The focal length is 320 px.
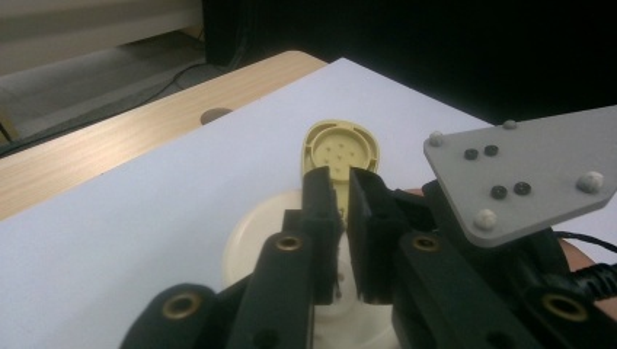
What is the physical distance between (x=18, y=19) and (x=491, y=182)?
1473mm

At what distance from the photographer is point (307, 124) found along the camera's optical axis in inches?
15.09

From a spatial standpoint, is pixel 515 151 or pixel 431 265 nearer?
pixel 431 265

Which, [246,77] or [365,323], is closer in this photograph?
[365,323]

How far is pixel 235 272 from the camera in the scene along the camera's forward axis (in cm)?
9.7

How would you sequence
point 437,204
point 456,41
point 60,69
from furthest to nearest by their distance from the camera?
point 60,69 → point 456,41 → point 437,204

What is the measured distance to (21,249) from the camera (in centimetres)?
22.7

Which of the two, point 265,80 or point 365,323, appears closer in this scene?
point 365,323

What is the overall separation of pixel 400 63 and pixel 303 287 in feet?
2.102

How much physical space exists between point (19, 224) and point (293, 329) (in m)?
0.290

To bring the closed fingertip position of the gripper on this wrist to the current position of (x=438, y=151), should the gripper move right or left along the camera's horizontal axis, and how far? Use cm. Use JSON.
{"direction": "right", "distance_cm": 4.0}

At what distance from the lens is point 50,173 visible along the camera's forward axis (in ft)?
0.997

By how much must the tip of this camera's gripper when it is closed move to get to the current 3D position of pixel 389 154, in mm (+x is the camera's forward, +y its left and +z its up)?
(250, -83, 30)

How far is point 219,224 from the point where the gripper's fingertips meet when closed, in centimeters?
17.7

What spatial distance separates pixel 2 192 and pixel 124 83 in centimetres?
135.4

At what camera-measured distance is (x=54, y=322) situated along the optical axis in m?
0.198

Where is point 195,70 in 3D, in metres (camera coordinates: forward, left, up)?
(1.592, 0.571, 0.528)

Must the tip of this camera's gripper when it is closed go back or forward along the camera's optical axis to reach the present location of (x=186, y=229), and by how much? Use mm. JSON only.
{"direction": "forward", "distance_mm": 144}

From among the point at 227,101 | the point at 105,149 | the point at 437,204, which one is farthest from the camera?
the point at 227,101

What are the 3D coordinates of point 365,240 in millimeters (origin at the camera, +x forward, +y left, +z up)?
(78, -14, -16)

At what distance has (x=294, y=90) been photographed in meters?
0.432

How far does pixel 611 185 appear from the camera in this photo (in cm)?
8.9

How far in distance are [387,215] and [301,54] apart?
536 mm

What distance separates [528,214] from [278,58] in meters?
0.509

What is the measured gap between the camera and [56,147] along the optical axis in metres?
0.328

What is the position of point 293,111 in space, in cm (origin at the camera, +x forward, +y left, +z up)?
(39.9, 1.9, 8.0)

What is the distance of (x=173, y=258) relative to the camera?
23.9 cm
